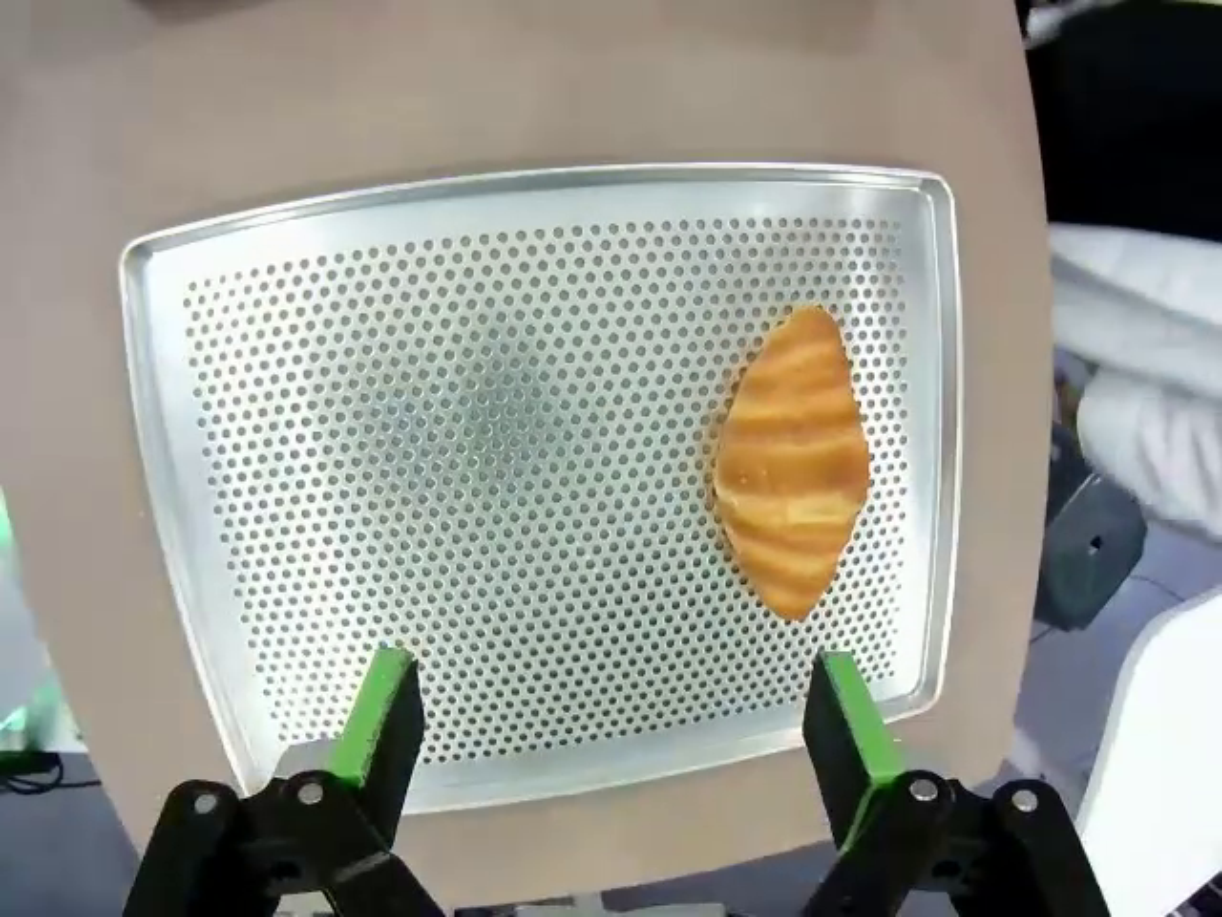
the croissant grip opening (millimetres) = 71
the tray z-depth (millimetres) = 302
the croissant maximum length (millimetres) = 144
the croissant distance from viewpoint (millimetres) = 286
